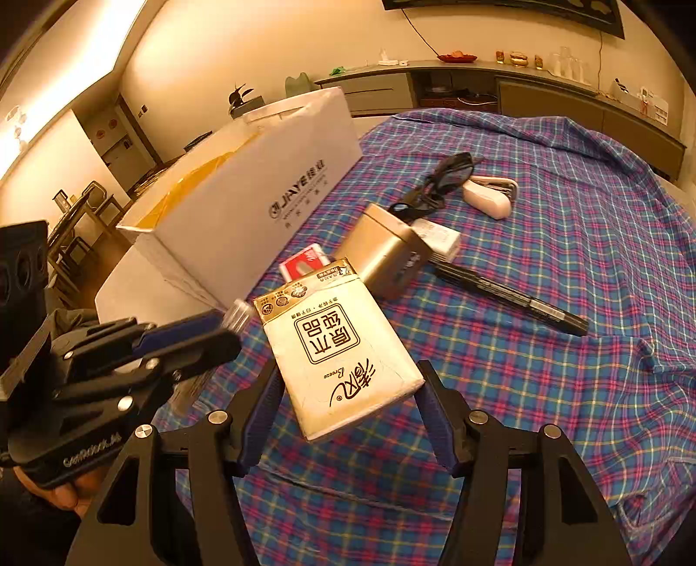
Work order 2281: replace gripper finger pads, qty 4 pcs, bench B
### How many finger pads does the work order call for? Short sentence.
The work order calls for 4 pcs.

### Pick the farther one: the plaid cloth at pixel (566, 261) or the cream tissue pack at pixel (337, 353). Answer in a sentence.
That's the plaid cloth.

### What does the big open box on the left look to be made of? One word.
Cardboard

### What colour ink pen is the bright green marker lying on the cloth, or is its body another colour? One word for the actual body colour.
Black

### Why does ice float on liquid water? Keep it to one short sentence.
Ice is less dense than liquid water.

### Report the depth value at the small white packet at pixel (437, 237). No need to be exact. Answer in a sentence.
I'd estimate 0.21 m.

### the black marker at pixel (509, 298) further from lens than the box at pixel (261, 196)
no

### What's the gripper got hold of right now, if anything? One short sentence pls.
It's holding a small white pack with gold trim and Chinese lettering.

